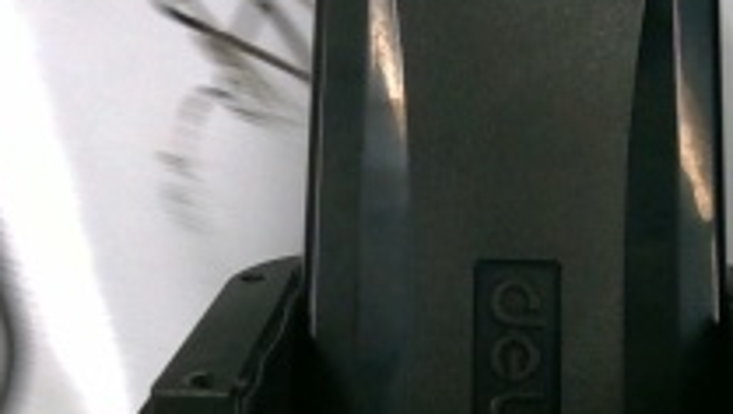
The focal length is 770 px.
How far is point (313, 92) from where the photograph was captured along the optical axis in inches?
3.24

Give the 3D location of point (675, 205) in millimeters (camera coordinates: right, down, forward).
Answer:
(32, 0, 77)

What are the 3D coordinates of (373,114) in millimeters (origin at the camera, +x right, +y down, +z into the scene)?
(1, -10, 80)

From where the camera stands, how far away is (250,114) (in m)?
0.120

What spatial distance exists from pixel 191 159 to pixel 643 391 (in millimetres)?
75

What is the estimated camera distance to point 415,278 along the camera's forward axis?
0.077 metres

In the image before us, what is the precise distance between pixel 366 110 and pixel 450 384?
2.9cm

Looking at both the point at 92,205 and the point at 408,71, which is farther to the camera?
the point at 92,205

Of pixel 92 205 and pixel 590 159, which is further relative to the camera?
pixel 92 205

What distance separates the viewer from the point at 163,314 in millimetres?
115

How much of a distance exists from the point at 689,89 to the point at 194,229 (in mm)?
73

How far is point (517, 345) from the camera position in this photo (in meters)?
0.075

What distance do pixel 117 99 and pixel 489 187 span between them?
0.223ft

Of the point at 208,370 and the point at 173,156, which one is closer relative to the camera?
the point at 208,370

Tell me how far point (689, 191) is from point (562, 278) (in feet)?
0.053

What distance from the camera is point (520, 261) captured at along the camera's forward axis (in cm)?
7.6

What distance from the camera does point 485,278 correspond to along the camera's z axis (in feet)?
0.251

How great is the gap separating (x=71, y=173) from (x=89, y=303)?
0.065ft

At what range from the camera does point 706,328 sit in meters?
0.075

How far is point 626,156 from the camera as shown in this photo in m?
0.078

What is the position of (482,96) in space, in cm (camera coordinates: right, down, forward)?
(1.2, -1.1, 7.9)
